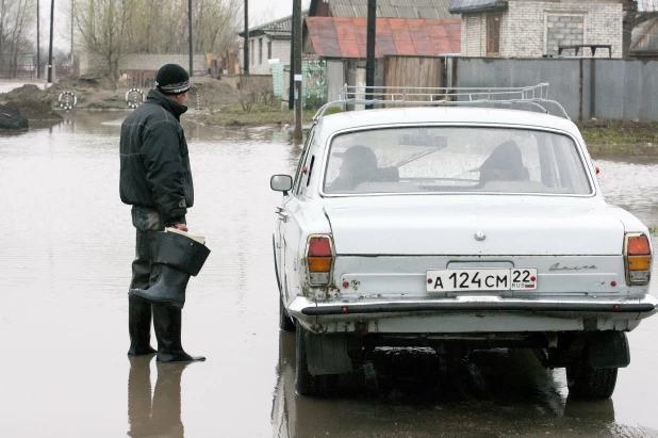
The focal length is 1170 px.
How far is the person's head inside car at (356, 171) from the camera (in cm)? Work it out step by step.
Edges: (371, 148), (332, 190)
Actual size ≈ 30.8 cm
Size in pixels = √((371 − 332)² + (190 − 148)²) = 57 px
Distance from the camera = focal length × actual size ÷ size in pixels = 1170 × 30.8 ÷ 57 = 632.2 cm
